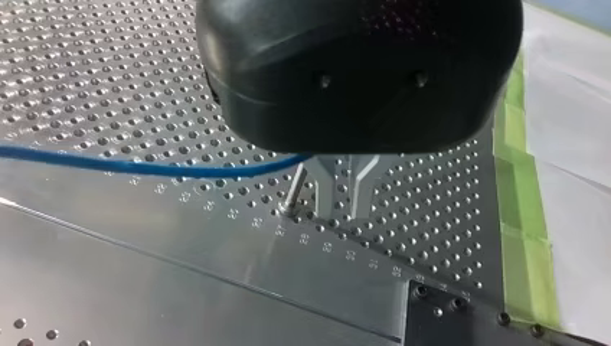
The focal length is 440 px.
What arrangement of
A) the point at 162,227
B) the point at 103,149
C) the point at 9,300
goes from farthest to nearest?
the point at 103,149
the point at 162,227
the point at 9,300

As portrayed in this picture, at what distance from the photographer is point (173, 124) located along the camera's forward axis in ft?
1.275

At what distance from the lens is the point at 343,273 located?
0.341 m

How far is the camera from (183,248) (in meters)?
0.318

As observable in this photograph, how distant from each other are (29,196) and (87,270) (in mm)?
73

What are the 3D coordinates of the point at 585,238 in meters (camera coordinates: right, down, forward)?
(0.275, 0.052, 0.439)

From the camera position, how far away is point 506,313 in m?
0.351

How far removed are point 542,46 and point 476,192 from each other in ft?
1.274

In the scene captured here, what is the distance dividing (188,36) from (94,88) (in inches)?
4.86

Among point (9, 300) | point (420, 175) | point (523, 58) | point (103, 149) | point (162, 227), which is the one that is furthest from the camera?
point (523, 58)

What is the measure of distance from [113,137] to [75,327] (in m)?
0.159

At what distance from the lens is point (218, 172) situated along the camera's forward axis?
35.9 cm

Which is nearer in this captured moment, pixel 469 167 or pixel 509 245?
pixel 509 245

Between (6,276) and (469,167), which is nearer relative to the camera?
(6,276)

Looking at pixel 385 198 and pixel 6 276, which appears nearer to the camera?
pixel 6 276

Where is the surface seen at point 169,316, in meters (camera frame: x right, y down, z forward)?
(-0.092, 0.085, 0.287)

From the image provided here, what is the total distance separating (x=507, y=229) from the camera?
1.362 feet

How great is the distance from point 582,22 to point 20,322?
0.940 meters

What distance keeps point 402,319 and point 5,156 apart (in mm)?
319

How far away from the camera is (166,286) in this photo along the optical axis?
0.980ft

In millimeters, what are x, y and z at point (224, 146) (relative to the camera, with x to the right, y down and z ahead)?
(-77, -36, 388)

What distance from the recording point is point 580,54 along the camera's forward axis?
2.343 feet

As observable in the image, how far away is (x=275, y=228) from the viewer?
35.0 centimetres
